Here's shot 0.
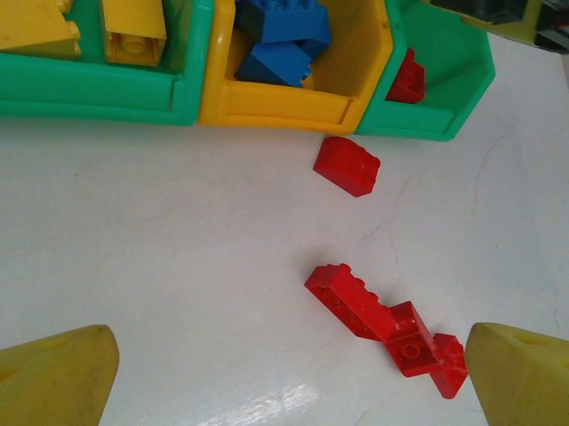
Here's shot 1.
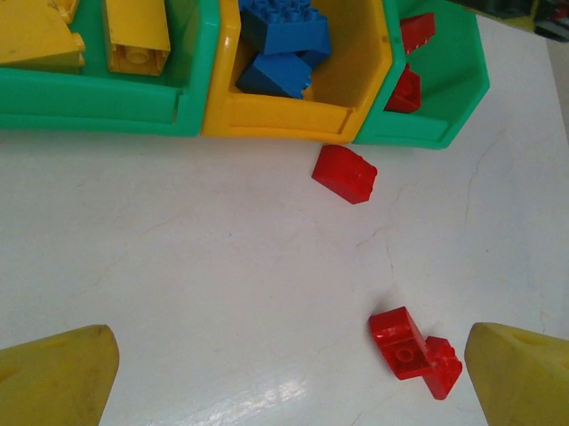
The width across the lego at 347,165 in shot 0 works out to 3.5 centimeters.
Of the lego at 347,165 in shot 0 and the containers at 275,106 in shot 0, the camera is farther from the lego.
